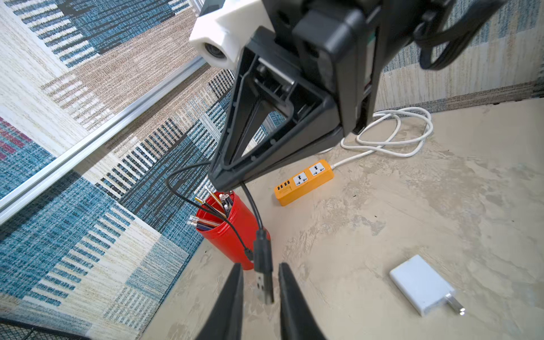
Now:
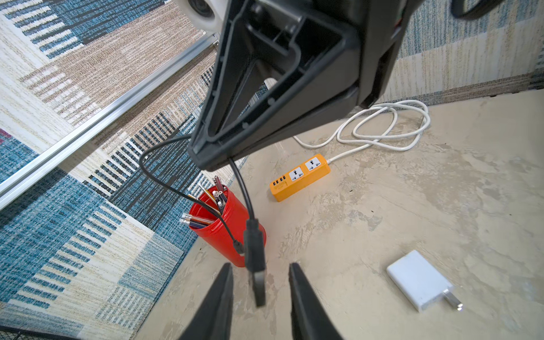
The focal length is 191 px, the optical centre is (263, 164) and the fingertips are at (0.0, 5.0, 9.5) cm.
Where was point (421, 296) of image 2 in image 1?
[424, 300]
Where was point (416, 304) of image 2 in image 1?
[418, 308]
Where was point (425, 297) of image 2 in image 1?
[427, 301]
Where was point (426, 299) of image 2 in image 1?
[428, 303]
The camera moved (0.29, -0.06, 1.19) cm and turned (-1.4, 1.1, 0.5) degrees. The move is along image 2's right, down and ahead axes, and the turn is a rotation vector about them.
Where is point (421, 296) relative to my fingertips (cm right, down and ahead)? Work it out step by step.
Same point in image 1: (424, 300)
Lens distortion: small
Without the rotation = (424, 300) rotated by (1.4, -1.1, -0.5) degrees = (416, 290)
Parallax in y = 290 - 296 = -6 px, too small to triangulate
Depth ≈ 24.0 cm
Right of the camera ≈ 20.0 cm
Down from the camera ≈ 15.6 cm
Offset = (right, down, depth) - fingertips = (20.0, 15.6, 24.0) - (0.0, 5.0, 9.5) = (20.0, 10.6, 14.5) cm
Between the fingers? no
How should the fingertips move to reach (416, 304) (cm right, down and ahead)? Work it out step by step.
Same point in image 1: (418, 308)
Lens distortion: small
Without the rotation = (418, 308) rotated by (1.4, -1.1, -0.5) degrees = (411, 297)
Parallax in y = 297 - 304 = -7 px, too small to triangulate
Depth ≈ 24.1 cm
Right of the camera ≈ 19.4 cm
Down from the camera ≈ 16.5 cm
Offset = (right, down, depth) - fingertips = (19.4, 16.5, 24.1) - (0.0, 5.0, 9.5) = (19.4, 11.5, 14.6) cm
Between the fingers? no
